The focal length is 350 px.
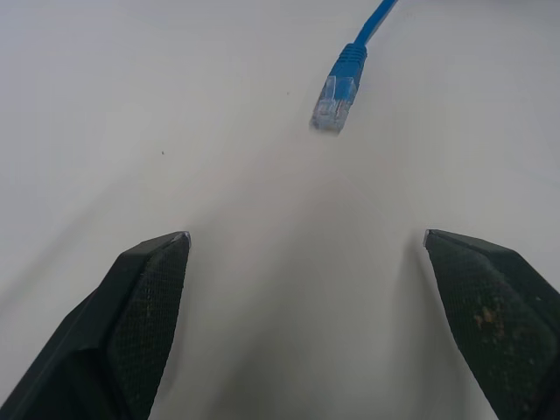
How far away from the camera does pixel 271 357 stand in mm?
94

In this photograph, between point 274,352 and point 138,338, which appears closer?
point 138,338

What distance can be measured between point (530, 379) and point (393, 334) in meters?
0.039

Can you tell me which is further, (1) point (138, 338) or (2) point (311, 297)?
(2) point (311, 297)

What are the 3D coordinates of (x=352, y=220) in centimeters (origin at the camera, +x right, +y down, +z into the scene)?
(2.4, 0.3, 11.5)

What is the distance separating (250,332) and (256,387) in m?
0.014

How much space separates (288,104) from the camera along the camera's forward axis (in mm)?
141

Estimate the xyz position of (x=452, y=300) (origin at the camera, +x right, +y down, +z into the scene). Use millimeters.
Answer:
(43, 22, 85)

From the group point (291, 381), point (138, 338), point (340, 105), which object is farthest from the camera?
point (340, 105)

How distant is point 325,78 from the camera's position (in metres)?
0.148

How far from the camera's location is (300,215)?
0.117 meters

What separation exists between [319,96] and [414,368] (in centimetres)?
10.5

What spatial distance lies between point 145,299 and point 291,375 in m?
0.046

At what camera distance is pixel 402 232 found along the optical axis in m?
0.112

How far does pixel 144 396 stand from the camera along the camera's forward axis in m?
0.069

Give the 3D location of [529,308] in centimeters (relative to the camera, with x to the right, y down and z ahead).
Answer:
(4.4, 1.7, 6.0)

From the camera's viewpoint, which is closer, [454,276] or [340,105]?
[454,276]

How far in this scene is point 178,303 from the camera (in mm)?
89

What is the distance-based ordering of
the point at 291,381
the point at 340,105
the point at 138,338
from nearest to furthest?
the point at 138,338 → the point at 291,381 → the point at 340,105

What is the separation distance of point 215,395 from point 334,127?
0.102 m

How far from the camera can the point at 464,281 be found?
0.079m

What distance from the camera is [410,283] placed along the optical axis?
4.12 inches

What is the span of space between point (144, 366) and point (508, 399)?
7.2 centimetres
